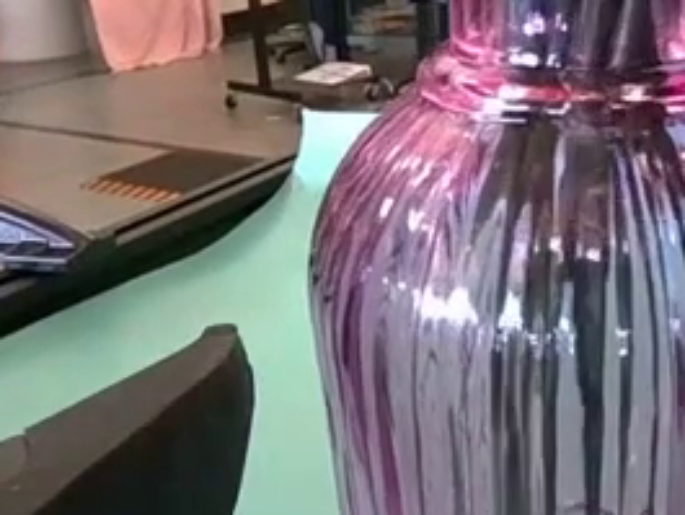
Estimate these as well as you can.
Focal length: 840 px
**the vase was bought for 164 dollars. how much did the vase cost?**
the vase cost 164 dollars.

**Say the depth of the spot at [89, 117]. (Unit: millimeters) Number only.**
4208

**Identify the one closer to the camera: the spot at [205, 50] or the spot at [303, 185].**
spot at [303, 185]

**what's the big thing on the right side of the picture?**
a shiny ribbed vase

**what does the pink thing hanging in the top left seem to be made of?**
fabric

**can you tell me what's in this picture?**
a shiny pinkish-purple ribbed vase stands on a light green surface, with a dark gripper finger at the lower left and a room with a grey floor behind.

**Let me know how far beyond the pink vase at pixel [593, 262] the spot at [218, 480] sits along the viewing direction. (Unit: millimeters) Number only.**
21

**Is the gap between the camera and the spot at [655, 91] smaller than 37 mm? Write 1 for yes and 0 for no.**
0

